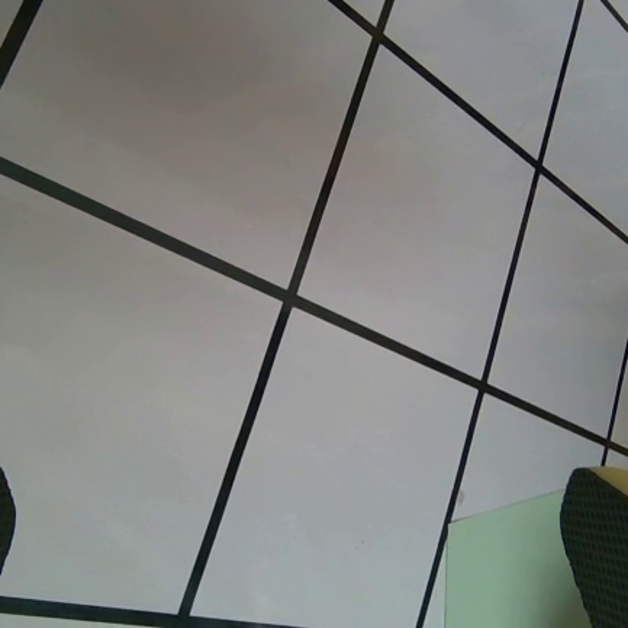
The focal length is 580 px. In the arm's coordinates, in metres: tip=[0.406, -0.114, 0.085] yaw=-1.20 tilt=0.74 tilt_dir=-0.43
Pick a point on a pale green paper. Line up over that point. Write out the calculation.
Pale green paper: at (508, 573)
Going straight down, the gripper lands at: (133, 414)
Offset right in the picture ≈ 0.161 m
Offset up in the picture ≈ -0.084 m
Picture right, in the arm's axes = (cos(yaw), sin(yaw)) = (cos(-1.20), sin(-1.20)) = (0.362, -0.932)
Picture up, in the arm's axes = (-sin(yaw), cos(yaw)) = (0.932, 0.362)
Move = offset right × picture right + offset up × picture up = 0.161 × (0.362, -0.932) + (-0.084) × (0.932, 0.362) = (-0.020, -0.180) m
Target = tip + move = (0.406, -0.114) + (-0.020, -0.180) = (0.386, -0.294) m
Length of the move = √((-0.020)² + (-0.180)²) = 0.181 m
Lined up before the move (within 0.02 m)? 0.181 ≥ 0.02, so no
